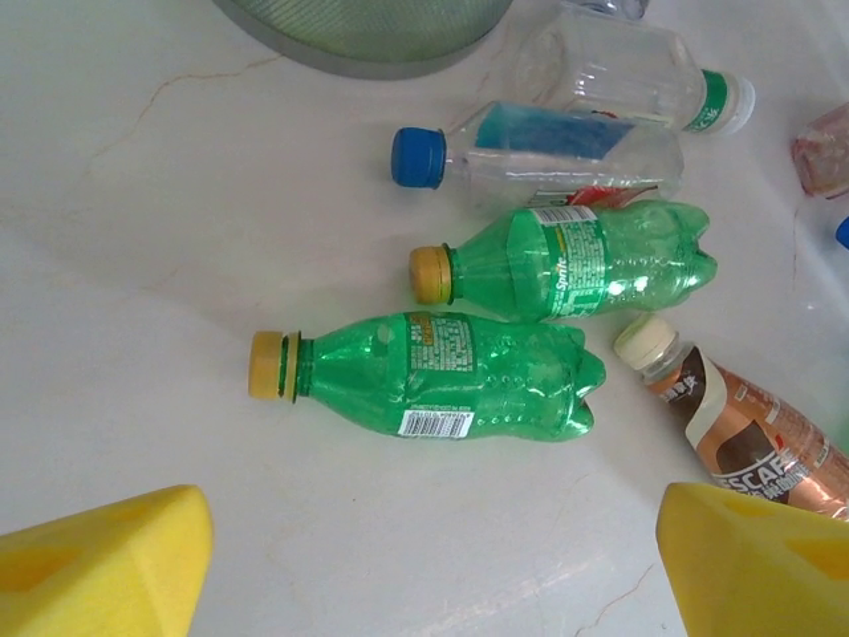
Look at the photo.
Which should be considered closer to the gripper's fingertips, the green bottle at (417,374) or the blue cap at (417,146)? the green bottle
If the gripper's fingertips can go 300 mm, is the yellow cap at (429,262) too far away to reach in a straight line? no
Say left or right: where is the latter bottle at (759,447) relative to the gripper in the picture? right
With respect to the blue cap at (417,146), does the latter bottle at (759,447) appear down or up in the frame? down
